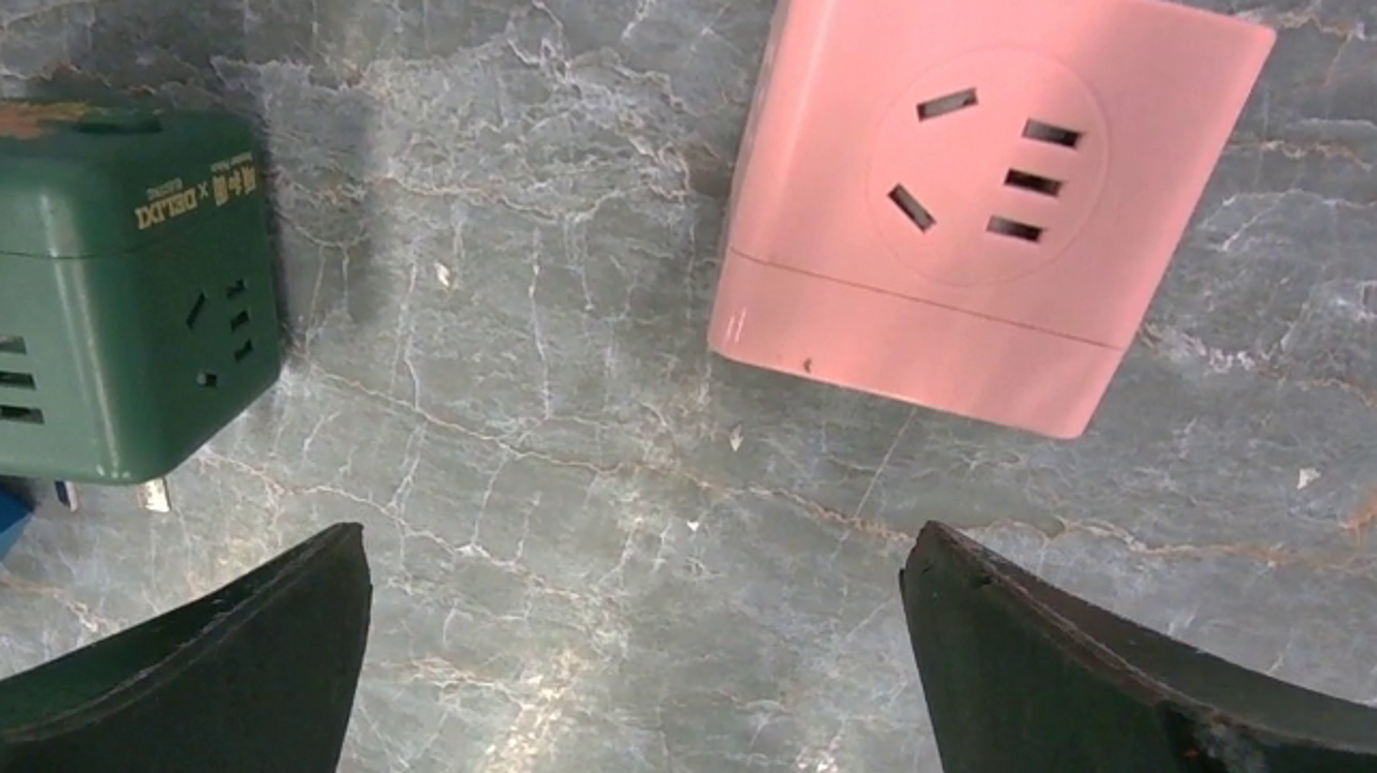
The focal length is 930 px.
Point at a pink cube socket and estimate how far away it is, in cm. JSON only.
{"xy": [986, 178], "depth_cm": 12.2}
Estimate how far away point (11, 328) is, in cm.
14.8
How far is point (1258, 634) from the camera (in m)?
0.217
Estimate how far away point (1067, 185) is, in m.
0.121
